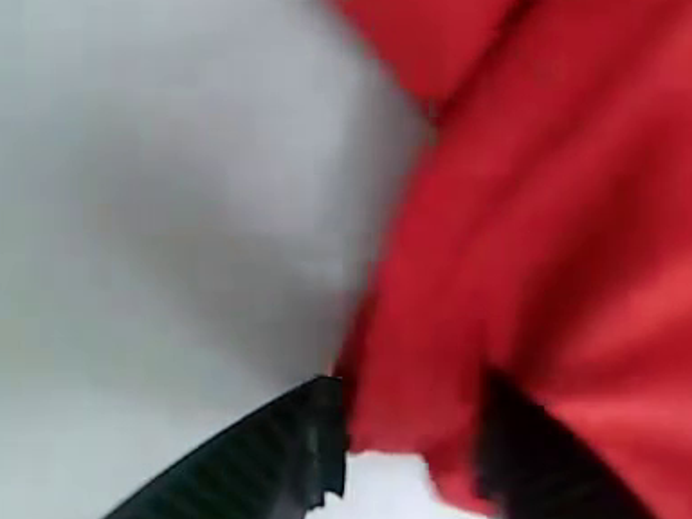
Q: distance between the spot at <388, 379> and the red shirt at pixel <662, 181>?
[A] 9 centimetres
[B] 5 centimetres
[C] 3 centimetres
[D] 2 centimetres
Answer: B
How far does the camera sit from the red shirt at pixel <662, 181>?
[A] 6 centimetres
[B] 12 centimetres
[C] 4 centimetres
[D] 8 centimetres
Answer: B
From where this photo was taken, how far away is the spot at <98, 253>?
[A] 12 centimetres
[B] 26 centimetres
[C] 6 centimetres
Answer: A
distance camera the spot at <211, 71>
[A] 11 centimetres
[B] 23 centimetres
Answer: A
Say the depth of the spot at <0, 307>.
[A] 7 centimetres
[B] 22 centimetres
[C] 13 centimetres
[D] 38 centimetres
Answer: C
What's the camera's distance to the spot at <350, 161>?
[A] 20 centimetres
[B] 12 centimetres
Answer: B
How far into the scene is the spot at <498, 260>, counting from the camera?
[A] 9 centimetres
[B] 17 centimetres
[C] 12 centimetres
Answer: C
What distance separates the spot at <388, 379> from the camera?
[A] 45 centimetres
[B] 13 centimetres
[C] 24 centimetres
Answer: B
